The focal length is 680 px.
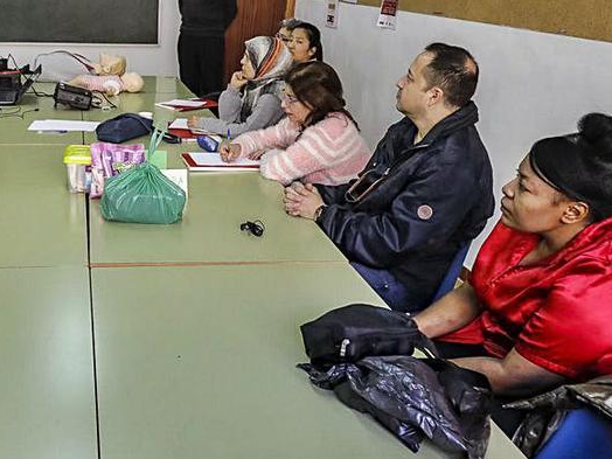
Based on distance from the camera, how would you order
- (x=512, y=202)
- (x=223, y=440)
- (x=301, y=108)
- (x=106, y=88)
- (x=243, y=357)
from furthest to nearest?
1. (x=106, y=88)
2. (x=301, y=108)
3. (x=512, y=202)
4. (x=243, y=357)
5. (x=223, y=440)

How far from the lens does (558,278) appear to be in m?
1.64

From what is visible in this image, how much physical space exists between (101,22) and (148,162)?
14.9 ft

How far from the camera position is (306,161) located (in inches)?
104

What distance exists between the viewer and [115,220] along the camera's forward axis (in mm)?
1992

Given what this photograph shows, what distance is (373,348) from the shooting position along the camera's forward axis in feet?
4.39

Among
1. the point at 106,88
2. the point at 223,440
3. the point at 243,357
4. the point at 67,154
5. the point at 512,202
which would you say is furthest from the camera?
the point at 106,88

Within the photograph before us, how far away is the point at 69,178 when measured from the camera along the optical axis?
2.21m

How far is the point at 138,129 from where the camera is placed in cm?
303

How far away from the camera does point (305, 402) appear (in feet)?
4.16

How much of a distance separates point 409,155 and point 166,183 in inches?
30.1

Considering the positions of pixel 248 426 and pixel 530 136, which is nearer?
pixel 248 426

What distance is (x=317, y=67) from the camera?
280 centimetres

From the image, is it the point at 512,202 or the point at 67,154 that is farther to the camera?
the point at 67,154

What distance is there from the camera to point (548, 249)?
1.82m

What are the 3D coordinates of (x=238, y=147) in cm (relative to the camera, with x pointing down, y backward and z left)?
(-34, -282, 28)

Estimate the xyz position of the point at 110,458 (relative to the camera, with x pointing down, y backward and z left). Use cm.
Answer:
(36, -104, 31)

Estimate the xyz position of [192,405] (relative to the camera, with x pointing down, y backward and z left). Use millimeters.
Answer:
(311, -1205, 203)

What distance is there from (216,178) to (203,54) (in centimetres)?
343

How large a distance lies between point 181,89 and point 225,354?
11.0 feet

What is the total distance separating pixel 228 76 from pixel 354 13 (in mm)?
1834

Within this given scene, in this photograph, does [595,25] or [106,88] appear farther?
[106,88]

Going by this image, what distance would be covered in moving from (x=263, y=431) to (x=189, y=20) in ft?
16.4
